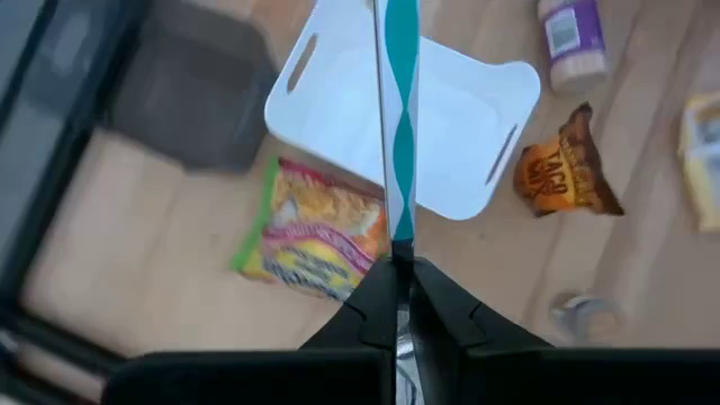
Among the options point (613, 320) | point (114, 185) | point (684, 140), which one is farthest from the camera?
point (114, 185)

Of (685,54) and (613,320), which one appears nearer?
(613,320)

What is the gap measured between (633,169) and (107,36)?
532 mm

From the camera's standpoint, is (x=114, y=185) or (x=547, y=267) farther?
(x=114, y=185)

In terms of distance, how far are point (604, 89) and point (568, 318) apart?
0.226 m

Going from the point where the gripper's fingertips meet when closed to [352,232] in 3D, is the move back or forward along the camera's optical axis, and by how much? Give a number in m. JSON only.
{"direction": "forward", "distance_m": 0.213}

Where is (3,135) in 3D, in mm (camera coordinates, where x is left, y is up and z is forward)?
(381, 75, 383)

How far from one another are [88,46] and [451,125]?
0.359 m

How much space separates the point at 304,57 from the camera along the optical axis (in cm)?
32.1

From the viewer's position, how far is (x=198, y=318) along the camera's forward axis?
1.216ft

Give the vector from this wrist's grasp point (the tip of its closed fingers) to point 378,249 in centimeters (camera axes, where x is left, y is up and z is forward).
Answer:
(-0.4, -1.9, 21.3)

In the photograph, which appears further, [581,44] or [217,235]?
[217,235]

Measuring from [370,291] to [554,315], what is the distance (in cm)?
32.8

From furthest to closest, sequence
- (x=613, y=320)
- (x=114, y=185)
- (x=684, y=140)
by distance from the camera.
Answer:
(x=114, y=185) → (x=684, y=140) → (x=613, y=320)

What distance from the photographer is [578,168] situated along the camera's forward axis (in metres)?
0.258

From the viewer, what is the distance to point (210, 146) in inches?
15.01

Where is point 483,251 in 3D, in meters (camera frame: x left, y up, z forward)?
(-0.117, -0.044, 0.354)

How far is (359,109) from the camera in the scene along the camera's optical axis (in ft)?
1.210

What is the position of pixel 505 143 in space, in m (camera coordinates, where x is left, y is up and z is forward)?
(-0.125, 0.055, 0.319)

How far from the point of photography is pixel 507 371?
0.043 meters

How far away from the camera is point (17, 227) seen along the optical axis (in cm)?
37.4

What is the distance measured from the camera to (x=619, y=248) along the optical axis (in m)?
0.345

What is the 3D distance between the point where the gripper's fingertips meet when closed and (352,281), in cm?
22.2

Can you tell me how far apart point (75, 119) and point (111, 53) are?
0.254 feet

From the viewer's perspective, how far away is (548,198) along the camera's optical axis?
0.305 metres

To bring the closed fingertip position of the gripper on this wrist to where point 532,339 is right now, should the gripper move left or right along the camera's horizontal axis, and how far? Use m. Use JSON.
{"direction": "right", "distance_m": 0.018}

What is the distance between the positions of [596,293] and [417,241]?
176 mm
